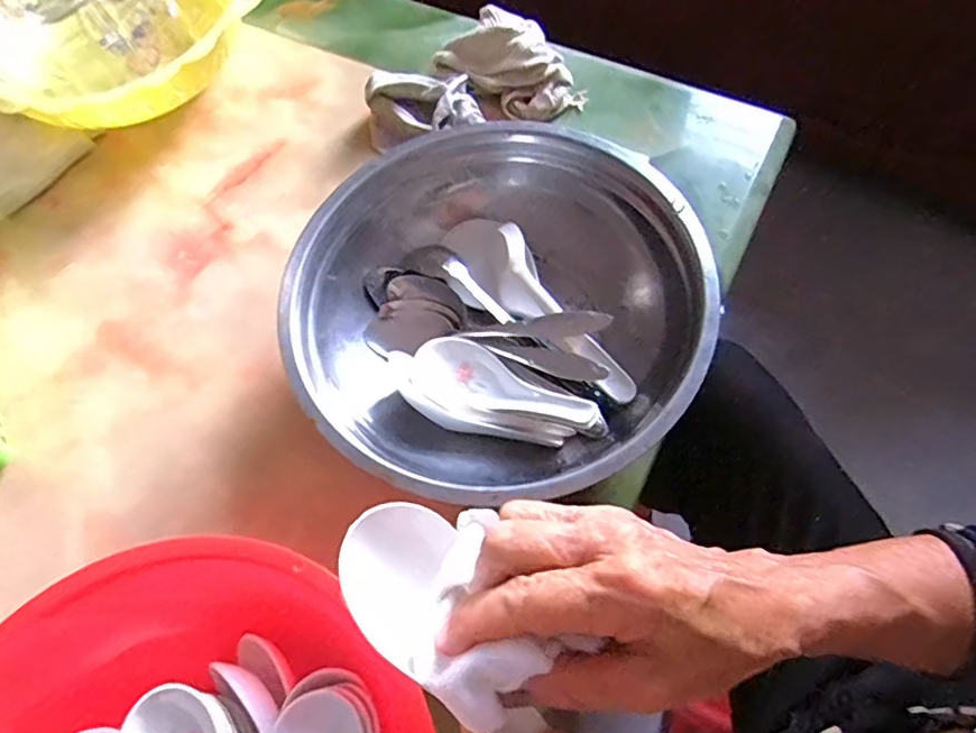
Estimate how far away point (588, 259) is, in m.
0.38
